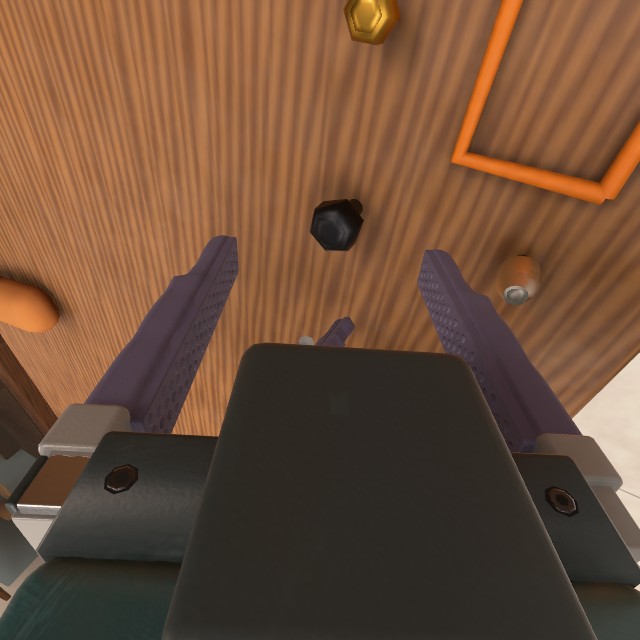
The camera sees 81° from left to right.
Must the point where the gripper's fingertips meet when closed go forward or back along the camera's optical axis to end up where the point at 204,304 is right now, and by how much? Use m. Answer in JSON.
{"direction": "back", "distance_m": 0.048}

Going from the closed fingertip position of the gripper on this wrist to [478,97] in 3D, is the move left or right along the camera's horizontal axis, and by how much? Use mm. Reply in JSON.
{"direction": "right", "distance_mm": 121}

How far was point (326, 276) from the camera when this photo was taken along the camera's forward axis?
498 millimetres

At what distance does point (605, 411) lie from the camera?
1.399 m

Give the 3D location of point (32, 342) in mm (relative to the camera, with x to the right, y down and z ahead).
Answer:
(-931, 73, 1219)

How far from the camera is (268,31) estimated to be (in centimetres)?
35.3

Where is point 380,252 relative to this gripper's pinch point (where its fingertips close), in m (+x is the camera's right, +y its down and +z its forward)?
(0.066, -0.052, 0.273)

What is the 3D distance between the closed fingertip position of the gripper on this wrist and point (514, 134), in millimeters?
252

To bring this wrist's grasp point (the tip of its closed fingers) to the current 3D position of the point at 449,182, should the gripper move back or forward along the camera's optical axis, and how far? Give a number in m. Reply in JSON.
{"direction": "forward", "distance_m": 0.194}

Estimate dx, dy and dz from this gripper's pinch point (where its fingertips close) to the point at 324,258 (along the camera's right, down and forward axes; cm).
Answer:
(0.1, -5.2, 31.5)

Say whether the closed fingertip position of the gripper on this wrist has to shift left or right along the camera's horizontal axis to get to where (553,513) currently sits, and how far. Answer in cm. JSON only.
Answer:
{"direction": "right", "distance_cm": 3.1}

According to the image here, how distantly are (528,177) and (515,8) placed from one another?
0.117m

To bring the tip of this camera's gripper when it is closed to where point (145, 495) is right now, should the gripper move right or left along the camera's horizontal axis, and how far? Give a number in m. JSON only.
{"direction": "left", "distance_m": 0.030}

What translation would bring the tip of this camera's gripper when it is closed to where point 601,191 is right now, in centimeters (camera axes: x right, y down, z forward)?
(21.9, -7.6, 13.3)

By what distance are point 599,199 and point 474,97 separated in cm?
12.9

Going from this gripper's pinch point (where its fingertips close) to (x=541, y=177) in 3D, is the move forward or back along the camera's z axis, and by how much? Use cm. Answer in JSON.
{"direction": "forward", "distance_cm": 14.5}

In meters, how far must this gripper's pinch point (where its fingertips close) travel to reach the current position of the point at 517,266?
0.239

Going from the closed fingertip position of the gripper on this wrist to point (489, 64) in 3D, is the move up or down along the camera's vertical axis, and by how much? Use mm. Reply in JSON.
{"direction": "up", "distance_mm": 166}

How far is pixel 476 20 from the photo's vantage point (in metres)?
0.284
